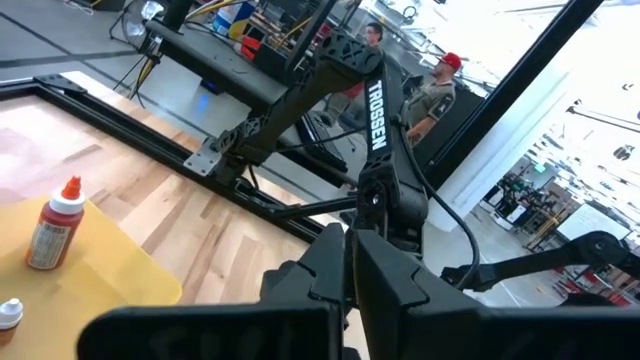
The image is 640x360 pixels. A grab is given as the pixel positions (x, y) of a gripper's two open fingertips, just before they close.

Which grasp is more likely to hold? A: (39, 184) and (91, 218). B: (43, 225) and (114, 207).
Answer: A

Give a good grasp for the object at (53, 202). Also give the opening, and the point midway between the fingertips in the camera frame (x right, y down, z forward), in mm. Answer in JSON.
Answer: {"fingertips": [[37, 194], [95, 208]], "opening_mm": 50, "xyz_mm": [-262, 19, 330]}

